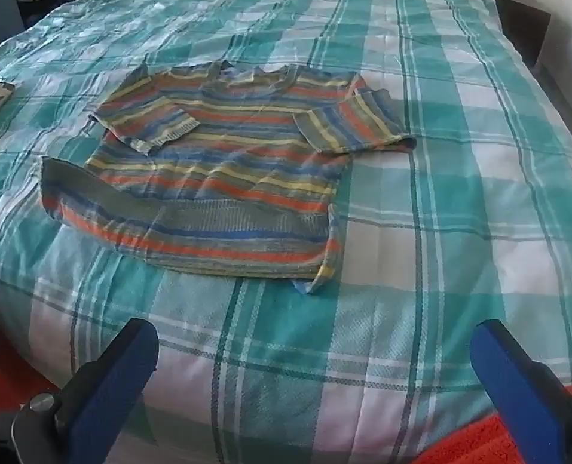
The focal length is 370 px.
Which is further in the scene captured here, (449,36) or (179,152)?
(449,36)

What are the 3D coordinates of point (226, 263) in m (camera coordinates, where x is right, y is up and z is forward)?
(-0.058, -0.031, 0.358)

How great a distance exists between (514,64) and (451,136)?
370mm

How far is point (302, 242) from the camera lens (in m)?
0.37

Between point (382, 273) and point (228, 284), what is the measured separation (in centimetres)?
14.8

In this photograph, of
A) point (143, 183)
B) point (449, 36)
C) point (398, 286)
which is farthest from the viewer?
point (449, 36)

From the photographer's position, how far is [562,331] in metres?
0.29

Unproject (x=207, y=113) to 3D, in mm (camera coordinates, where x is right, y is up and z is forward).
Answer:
(-120, 178, 529)

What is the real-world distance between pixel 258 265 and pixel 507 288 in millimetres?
255

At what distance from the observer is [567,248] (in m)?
0.35

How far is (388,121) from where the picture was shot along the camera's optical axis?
0.50 metres

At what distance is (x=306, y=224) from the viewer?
384 millimetres

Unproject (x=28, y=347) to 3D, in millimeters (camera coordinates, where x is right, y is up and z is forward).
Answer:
(-322, -146, 360)

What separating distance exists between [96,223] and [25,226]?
0.409ft

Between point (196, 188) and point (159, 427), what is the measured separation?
278 mm

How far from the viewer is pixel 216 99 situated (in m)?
0.55

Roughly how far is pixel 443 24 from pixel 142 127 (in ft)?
2.59

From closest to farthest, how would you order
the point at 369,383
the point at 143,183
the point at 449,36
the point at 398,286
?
the point at 369,383 < the point at 398,286 < the point at 143,183 < the point at 449,36

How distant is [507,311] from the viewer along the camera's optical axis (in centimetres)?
31.1

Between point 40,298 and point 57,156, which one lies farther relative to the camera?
point 57,156

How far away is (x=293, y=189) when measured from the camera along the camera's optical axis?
0.42 m

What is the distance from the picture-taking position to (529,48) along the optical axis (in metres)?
1.34

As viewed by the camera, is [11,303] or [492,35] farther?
[492,35]
